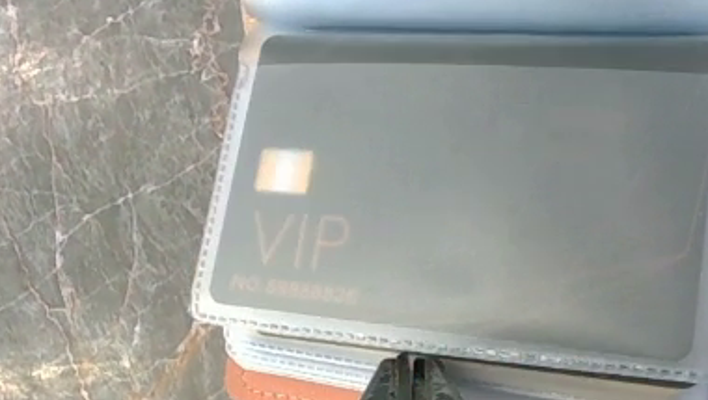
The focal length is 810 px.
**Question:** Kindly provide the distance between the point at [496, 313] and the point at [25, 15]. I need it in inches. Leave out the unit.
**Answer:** 5.5

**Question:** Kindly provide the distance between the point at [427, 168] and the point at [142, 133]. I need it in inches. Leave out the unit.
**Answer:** 3.1

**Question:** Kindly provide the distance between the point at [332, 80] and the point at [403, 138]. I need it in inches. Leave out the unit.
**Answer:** 0.8

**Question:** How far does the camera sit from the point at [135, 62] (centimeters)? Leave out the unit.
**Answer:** 19.3

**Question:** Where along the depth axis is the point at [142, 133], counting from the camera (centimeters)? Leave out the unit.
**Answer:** 19.3

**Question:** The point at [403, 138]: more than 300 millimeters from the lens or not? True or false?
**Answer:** False.

